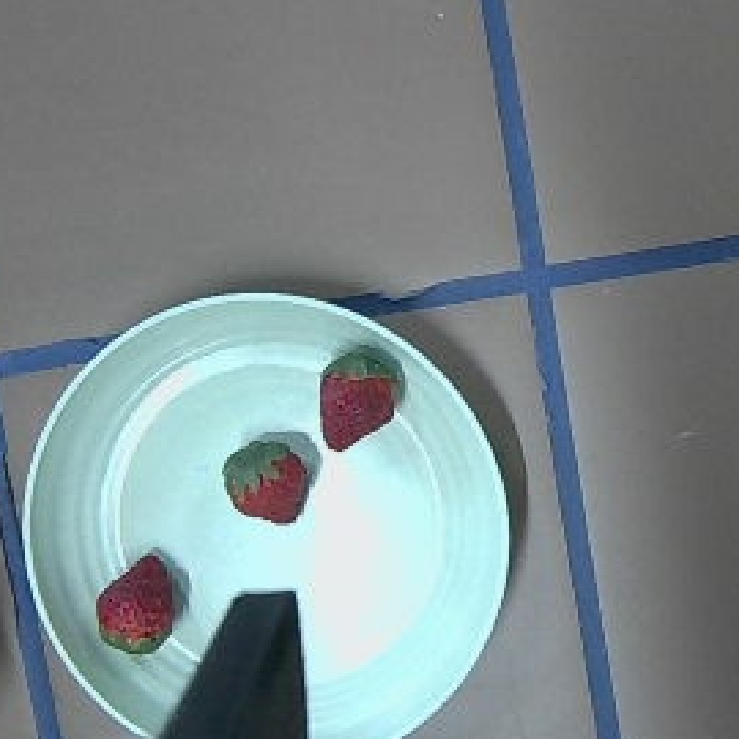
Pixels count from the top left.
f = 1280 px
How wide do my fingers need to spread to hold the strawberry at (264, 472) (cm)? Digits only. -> 3.4
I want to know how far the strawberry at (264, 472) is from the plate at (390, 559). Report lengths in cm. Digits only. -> 6.6
